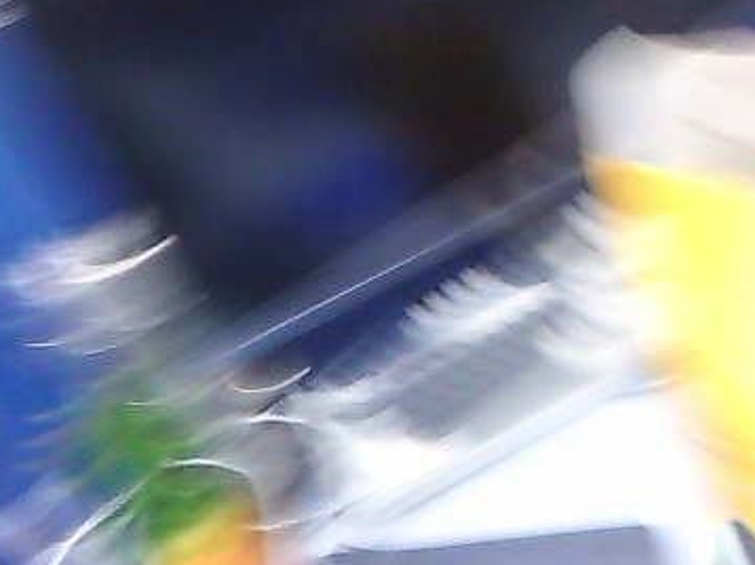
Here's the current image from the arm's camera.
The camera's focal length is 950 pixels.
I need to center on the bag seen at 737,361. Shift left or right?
Right.

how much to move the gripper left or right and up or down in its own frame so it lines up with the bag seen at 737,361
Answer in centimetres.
Right 16.0 cm, then down 25.5 cm.

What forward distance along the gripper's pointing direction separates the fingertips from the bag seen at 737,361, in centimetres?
31.6 cm.

